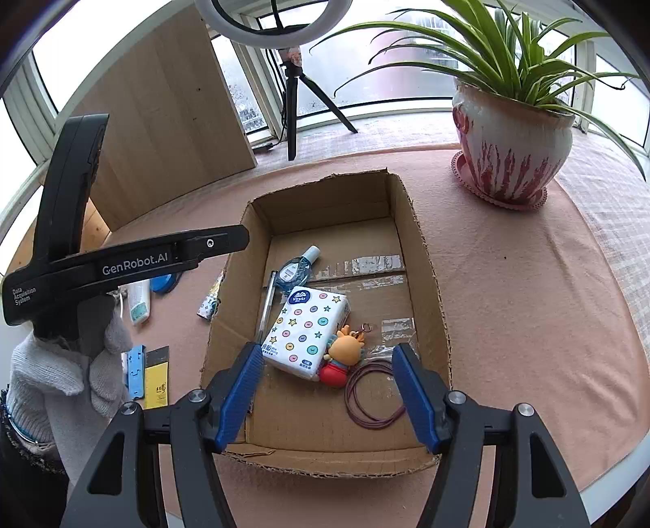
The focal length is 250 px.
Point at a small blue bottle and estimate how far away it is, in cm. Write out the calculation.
Location: (294, 273)
Opposite edges: (277, 285), (317, 258)
Size in the image = √((317 − 277)² + (285 − 258)²) = 48 px
Real size ≈ 5.0 cm
Distance = focal length × real size ÷ size in the image = 250 × 5.0 ÷ 48 = 26.0 cm
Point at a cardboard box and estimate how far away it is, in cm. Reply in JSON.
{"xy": [362, 222], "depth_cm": 28.7}
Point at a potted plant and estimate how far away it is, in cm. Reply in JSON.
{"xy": [513, 123], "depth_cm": 15.2}
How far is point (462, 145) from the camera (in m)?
0.246
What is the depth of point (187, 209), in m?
0.442
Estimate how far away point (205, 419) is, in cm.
6.6
